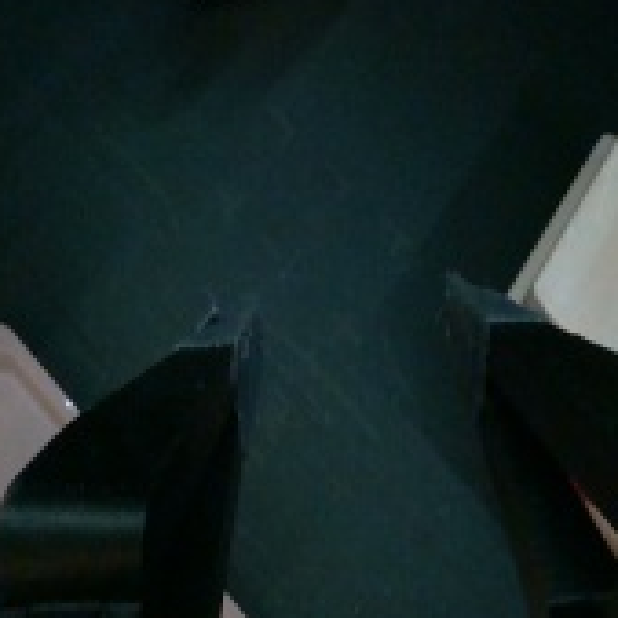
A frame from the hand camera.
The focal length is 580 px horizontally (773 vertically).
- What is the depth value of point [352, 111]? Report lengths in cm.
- 32.4 cm from the camera.
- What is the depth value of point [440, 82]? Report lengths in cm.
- 32.5 cm from the camera.
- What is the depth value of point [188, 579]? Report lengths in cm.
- 10.8 cm from the camera.
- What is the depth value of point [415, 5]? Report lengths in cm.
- 33.9 cm from the camera.
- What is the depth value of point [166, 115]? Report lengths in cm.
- 33.1 cm from the camera.
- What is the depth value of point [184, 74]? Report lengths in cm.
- 33.6 cm from the camera.
